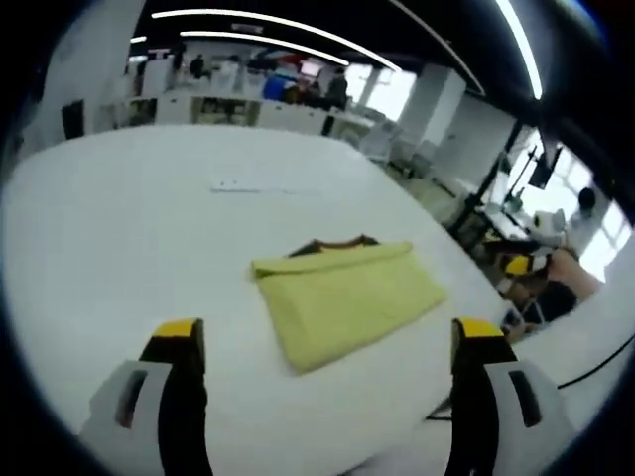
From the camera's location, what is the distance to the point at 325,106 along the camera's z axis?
2.309m

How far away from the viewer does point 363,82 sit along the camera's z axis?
19.742 feet

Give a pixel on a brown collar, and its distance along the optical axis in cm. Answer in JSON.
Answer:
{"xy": [335, 243], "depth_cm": 43.9}

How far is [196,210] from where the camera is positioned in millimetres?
373

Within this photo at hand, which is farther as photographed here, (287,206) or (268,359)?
(287,206)

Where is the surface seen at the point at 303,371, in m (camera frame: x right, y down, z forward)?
(-0.029, 0.175, 0.224)

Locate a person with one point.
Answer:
(556, 283)

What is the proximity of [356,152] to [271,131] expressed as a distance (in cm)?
46.5

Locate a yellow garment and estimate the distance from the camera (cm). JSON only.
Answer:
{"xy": [342, 297], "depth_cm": 33.4}

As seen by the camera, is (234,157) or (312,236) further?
(234,157)

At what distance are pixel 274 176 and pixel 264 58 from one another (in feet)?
20.023

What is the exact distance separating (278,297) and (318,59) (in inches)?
342.15

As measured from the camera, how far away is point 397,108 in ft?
16.599

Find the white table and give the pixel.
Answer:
(119,228)

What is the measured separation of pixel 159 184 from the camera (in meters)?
0.386

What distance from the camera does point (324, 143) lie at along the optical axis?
40.30 inches

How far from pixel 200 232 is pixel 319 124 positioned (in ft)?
7.750

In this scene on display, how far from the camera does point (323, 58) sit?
5.958 m

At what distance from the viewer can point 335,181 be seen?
681 millimetres

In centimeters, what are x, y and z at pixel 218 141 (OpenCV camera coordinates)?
(-40.8, -34.6, 67.1)

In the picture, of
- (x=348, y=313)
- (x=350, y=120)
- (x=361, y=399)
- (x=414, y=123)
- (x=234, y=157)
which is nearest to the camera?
(x=361, y=399)

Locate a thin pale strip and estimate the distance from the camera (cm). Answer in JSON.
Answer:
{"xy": [243, 185], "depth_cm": 48.9}
